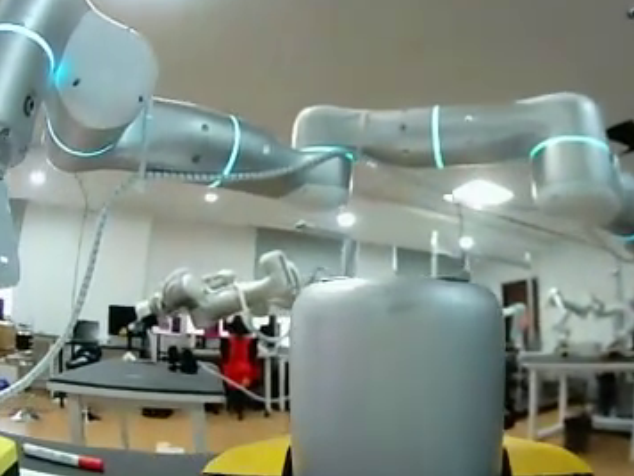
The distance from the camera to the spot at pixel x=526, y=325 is 468 centimeters.
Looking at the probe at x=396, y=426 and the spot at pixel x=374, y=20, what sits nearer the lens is the probe at x=396, y=426.
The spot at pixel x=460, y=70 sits 221 centimeters from the camera.
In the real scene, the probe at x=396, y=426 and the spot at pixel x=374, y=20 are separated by 228 centimeters, point to point.
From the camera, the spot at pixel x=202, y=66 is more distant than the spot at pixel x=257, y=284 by 95 centimeters.
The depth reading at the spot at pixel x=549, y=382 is 352 centimeters.
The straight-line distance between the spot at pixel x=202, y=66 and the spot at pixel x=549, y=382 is 465 centimeters.
